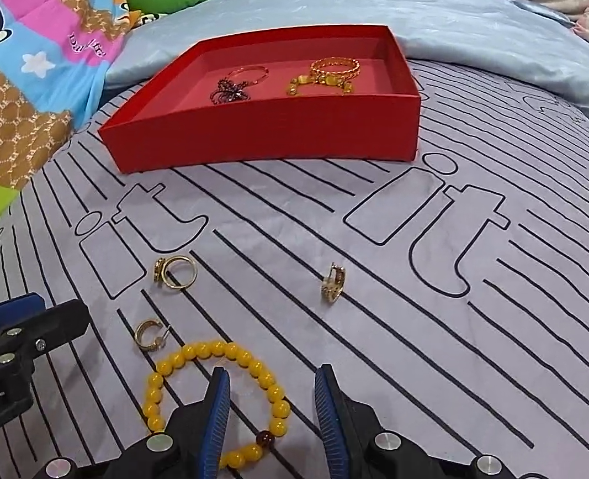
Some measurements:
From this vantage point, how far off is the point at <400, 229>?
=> about 18.4 centimeters
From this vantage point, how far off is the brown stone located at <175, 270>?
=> about 18.5 centimeters
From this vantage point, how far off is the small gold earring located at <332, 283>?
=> about 16.2 centimeters
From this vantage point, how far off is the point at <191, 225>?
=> about 20.8 centimeters
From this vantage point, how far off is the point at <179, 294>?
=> about 17.4 centimeters
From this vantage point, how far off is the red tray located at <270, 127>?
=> about 22.0 centimeters
